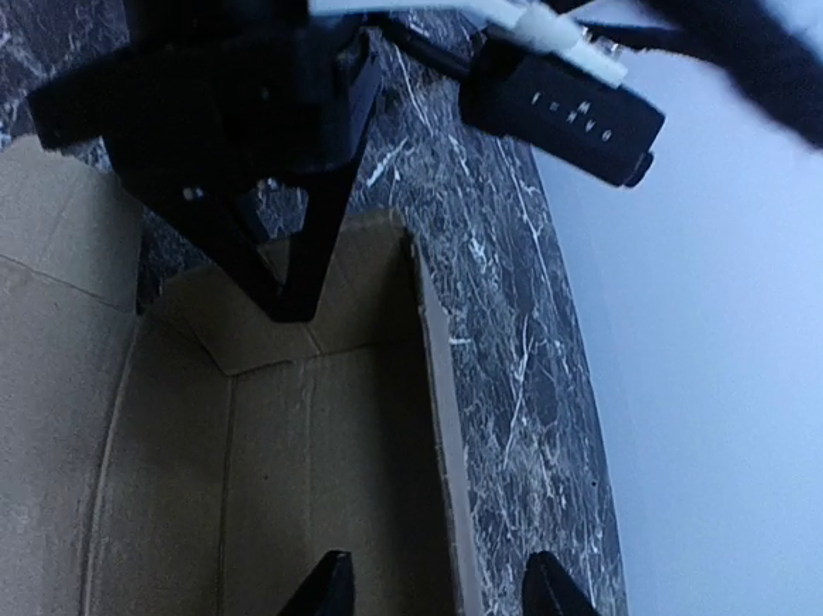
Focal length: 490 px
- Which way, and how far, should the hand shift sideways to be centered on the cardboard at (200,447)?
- 3.4 in to the left
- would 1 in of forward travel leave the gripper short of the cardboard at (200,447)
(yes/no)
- Yes
